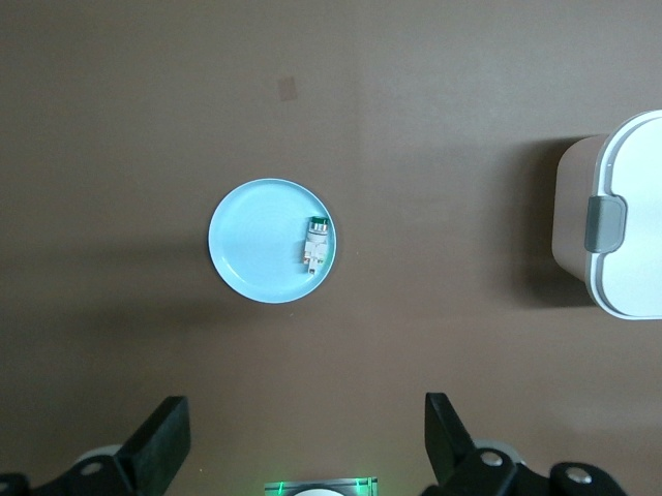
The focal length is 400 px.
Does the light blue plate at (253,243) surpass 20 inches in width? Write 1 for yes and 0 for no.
0
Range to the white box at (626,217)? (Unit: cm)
44.3 centimeters
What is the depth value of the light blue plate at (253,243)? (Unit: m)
0.596 meters
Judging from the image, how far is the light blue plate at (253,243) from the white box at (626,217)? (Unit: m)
0.471 meters
